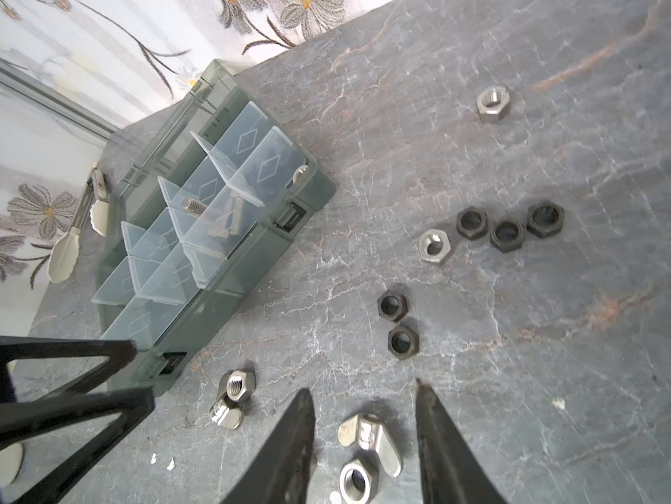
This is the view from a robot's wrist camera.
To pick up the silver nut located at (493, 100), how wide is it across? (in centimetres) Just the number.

2.4

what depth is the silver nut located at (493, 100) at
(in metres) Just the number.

0.241

